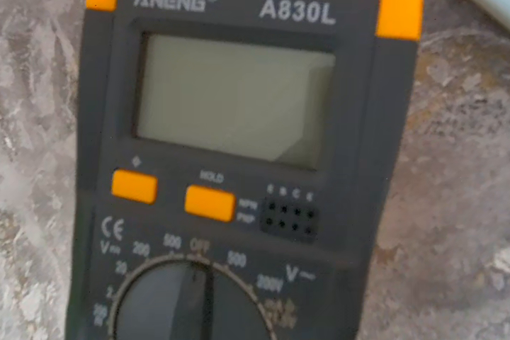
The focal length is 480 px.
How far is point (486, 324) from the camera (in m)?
0.114
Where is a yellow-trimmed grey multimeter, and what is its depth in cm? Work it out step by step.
Pixel: (253, 32)
Edges: (74, 234), (371, 254)
Apparent size = sqrt((371 - 74)^2 + (254 - 234)^2) = 298 px
True size ≈ 6.5 cm
Depth = focal length * true size / apparent size = 480 * 6.5 / 298 = 10.5 cm
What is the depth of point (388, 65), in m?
0.091
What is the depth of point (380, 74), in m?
0.091
